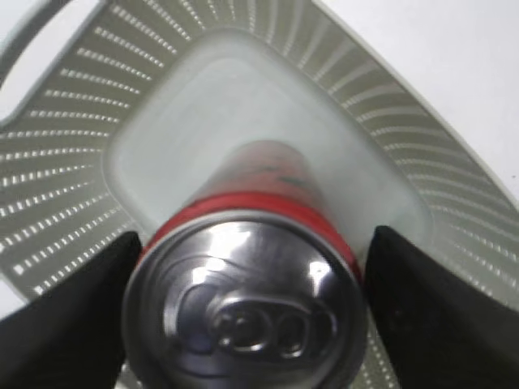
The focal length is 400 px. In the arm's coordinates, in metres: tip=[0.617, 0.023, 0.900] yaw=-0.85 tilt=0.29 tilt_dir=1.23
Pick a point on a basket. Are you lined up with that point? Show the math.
Basket: at (160, 85)
Where the gripper would land: (257, 263)
Offset right in the picture: about -0.070 m
Offset up in the picture: about 0.059 m
Picture right, in the arm's axes = (cos(yaw), sin(yaw)) = (cos(-0.85), sin(-0.85)) = (0.660, -0.751)
Picture up, in the arm's axes = (-sin(yaw), cos(yaw)) = (0.751, 0.660)
Move = offset right * picture right + offset up * picture up = -0.070 * (0.660, -0.751) + 0.059 * (0.751, 0.660) = (-0.002, 0.092) m
Target = tip + move = (0.617, 0.023) + (-0.002, 0.092) = (0.615, 0.115) m
Distance to move = sqrt((-0.002)^2 + 0.092^2) = 0.092 m
Lined up (within 0.02 m)? 0.092 >= 0.02, so no
